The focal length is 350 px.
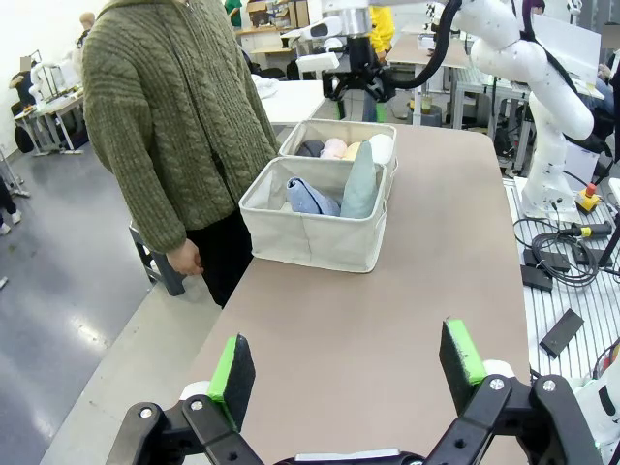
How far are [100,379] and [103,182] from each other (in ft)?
6.468

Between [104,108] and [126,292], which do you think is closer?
[104,108]

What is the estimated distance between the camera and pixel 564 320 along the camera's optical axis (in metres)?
0.737

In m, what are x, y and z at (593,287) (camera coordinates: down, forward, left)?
(0.142, 0.794, -0.873)

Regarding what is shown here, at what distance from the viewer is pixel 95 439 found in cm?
117.2

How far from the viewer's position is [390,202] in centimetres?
91.4

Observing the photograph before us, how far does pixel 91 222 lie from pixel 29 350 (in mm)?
1130

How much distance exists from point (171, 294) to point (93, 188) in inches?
63.93

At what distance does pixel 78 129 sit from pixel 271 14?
2831 mm

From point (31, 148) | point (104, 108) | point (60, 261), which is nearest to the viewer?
point (104, 108)

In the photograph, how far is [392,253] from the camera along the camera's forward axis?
77.2 centimetres

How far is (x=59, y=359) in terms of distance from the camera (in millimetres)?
1473

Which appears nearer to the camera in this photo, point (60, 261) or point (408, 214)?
point (408, 214)

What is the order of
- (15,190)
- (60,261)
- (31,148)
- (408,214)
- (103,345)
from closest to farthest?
(408,214) → (103,345) → (60,261) → (15,190) → (31,148)

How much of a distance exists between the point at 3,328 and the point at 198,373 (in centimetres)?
198.4

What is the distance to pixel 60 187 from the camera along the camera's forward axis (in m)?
2.755

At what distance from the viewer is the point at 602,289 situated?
30.62 inches

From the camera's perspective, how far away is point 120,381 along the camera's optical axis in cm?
140.0

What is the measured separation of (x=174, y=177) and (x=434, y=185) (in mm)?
720

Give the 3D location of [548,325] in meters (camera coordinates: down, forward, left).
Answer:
(0.224, 0.751, -0.649)

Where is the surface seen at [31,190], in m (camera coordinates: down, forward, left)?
(-0.498, 2.764, 2.718)

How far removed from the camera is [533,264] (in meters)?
0.898

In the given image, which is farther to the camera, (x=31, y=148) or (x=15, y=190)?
(x=31, y=148)
